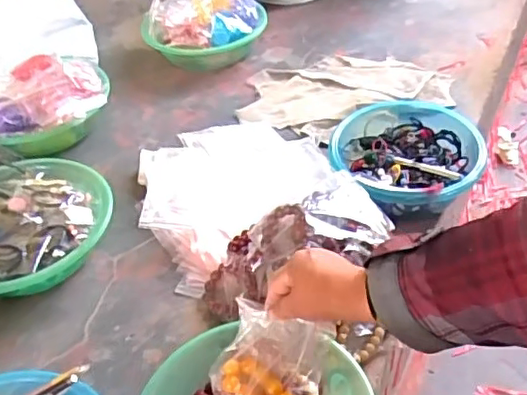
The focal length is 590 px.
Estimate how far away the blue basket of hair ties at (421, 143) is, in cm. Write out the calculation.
Opposite edges: (328, 157), (487, 157)
Real size: about 24.4 cm
Apparent size = 487 - 328 = 159 px
Distance from the camera = focal length * real size / apparent size = 590 * 24.4 / 159 = 90.5 cm
